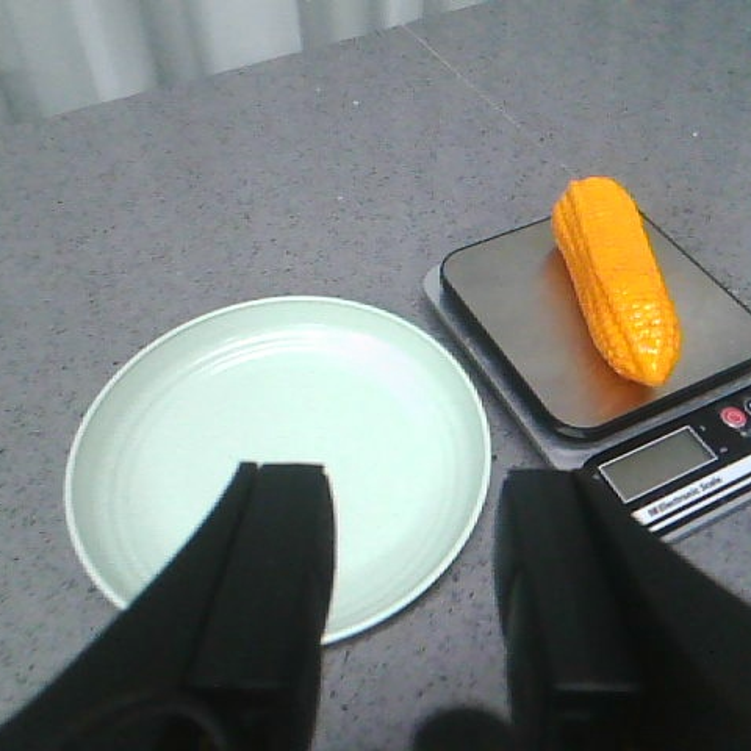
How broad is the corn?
~4.2 cm
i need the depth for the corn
~36.6 cm
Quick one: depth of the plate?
~42.1 cm
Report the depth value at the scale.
~37.2 cm
